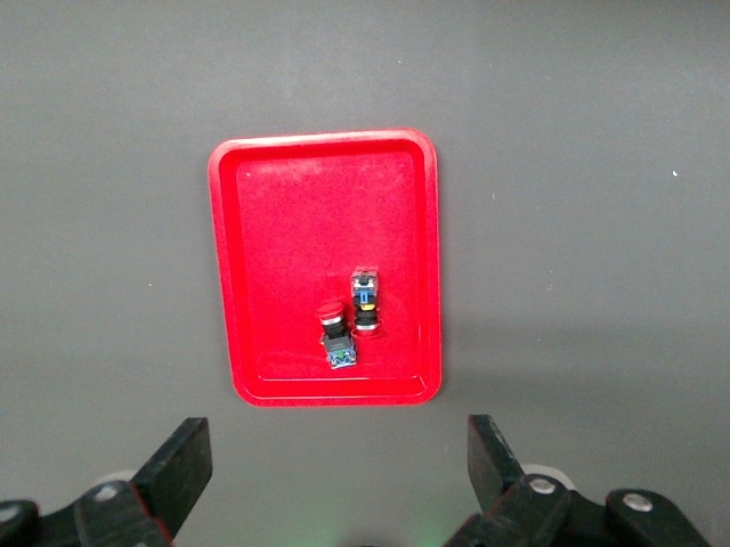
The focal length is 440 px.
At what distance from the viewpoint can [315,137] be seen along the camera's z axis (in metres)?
0.515

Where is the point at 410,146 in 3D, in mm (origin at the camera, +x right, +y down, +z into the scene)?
(48, -153, 510)

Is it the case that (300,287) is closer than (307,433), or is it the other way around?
(300,287)

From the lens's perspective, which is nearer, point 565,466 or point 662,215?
point 662,215

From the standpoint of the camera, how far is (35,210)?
57.0 centimetres

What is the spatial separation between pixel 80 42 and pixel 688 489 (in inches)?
37.50

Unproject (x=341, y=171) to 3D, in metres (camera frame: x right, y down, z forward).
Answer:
(-0.032, -0.129, 0.534)

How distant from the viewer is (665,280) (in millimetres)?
529

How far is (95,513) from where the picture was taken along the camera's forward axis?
99 mm

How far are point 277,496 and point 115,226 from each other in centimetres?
43.1

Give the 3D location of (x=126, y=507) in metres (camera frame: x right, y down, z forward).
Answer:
(-0.056, 0.053, 0.101)

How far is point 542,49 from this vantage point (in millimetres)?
491

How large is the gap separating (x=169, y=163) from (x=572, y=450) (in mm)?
637

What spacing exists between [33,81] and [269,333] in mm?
424

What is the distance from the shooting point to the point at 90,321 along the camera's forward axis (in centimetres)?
59.6

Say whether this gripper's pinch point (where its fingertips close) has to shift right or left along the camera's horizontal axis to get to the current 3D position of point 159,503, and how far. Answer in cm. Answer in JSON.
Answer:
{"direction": "left", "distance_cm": 4.5}

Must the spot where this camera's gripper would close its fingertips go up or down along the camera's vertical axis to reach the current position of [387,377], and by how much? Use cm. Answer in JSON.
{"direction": "down", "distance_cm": 6.8}

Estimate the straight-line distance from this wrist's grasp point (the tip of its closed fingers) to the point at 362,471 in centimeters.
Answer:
49.0

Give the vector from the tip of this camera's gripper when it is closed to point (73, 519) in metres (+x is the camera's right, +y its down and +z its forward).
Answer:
(-0.057, -0.007, -0.064)

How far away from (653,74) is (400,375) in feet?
1.499

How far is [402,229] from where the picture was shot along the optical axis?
21.33 inches

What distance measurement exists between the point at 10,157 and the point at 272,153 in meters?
0.342

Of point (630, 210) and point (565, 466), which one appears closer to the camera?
point (630, 210)

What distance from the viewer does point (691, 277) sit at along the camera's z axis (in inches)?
20.71

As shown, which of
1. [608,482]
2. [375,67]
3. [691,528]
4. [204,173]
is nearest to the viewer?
[691,528]

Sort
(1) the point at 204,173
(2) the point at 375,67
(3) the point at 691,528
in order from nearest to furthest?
(3) the point at 691,528, (2) the point at 375,67, (1) the point at 204,173

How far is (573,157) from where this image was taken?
0.510 m
